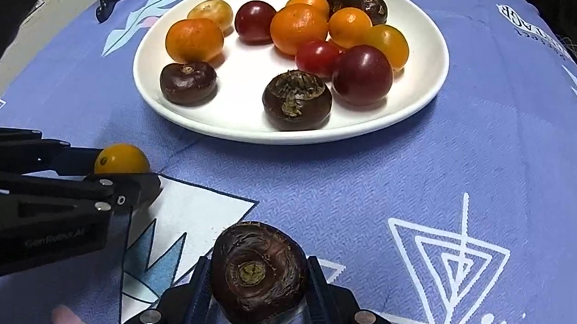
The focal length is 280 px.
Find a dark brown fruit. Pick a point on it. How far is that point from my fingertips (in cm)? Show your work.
Where the fingertips would meet: at (261, 270), depth ≈ 12.9 cm
Dark brown fruit: at (258, 266), depth ≈ 10.8 cm
Forward = object depth - fingertip depth = 10.8 - 12.9 = -2.1 cm
Right of the fingertips ≈ -0.1 cm
Down from the fingertips ≈ -0.8 cm
Total distance = sqrt(forward^2 + right^2 + down^2) = sqrt((-2.1)^2 + (-0.1)^2 + (-0.8)^2) = 2.2 cm
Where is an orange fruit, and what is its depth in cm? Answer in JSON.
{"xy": [192, 40], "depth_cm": 18.3}
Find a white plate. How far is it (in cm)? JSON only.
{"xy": [235, 115], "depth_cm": 18.4}
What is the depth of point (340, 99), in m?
0.179
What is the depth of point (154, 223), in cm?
16.6
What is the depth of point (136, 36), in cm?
28.8
